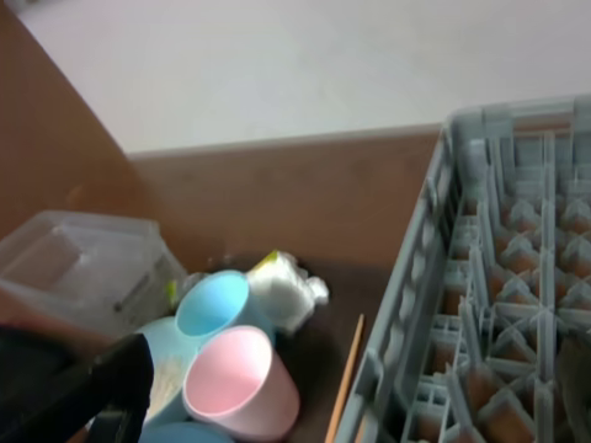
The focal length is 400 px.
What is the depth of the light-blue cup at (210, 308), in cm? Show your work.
Physical size ~ 8.1 cm
Opposite edges: (177, 310), (258, 306)
Size in pixels = sqrt((258 - 177)**2 + (310 - 306)**2) = 81 px
Depth = focal length * physical size / size in pixels = 400 * 8.1 / 81 = 40.0 cm
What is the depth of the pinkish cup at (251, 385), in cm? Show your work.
Physical size ~ 9.7 cm
Opposite edges: (196, 359), (299, 407)
Size in pixels = sqrt((299 - 196)**2 + (407 - 359)**2) = 114 px
Depth = focal length * physical size / size in pixels = 400 * 9.7 / 114 = 34.0 cm
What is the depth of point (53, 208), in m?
0.898
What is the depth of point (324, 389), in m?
0.367
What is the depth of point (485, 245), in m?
0.384
